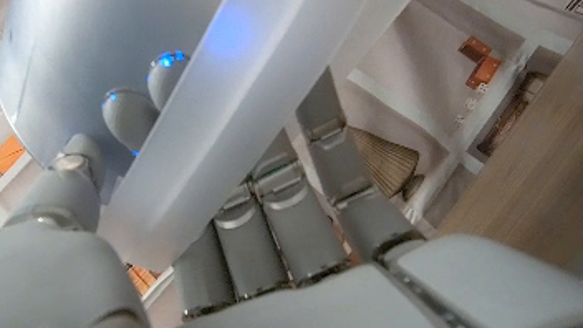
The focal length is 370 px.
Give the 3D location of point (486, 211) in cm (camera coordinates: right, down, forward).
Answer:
(18.8, 4.7, 42.9)

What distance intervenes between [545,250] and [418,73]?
1.135 ft

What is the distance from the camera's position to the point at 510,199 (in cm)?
40.0

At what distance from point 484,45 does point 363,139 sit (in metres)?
0.209

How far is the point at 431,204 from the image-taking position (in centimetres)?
54.0

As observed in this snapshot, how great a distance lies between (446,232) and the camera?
0.484 m

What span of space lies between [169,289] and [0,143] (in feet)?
1.183

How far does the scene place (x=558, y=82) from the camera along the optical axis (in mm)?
518

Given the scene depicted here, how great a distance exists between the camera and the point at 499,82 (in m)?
0.596

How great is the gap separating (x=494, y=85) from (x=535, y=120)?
0.112 meters

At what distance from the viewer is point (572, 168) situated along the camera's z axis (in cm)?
34.8

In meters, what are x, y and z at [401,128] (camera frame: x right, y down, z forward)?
(0.142, -0.042, 0.567)

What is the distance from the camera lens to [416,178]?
0.549m

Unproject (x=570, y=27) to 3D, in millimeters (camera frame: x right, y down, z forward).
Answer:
(353, -161, 609)

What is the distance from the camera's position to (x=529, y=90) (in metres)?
0.597

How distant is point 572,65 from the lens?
524 mm
